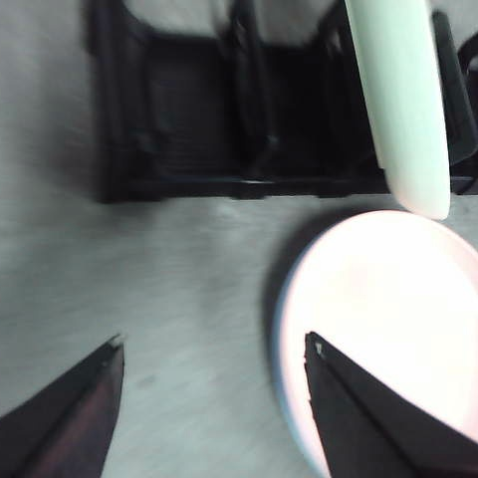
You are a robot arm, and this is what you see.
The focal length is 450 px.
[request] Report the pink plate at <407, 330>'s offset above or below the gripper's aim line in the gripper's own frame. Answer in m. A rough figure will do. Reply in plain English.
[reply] The up/down offset of the pink plate at <407, 330> from the tool axis, in the gripper frame, is 0.11 metres down.
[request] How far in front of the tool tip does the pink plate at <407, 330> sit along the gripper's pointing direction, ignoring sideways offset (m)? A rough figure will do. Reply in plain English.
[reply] The forward distance from the fingertips along the gripper's pointing direction to the pink plate at <407, 330> is 0.19 metres.
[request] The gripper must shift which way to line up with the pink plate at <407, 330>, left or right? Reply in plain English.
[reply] Measured against the claw, the pink plate at <407, 330> lies right.
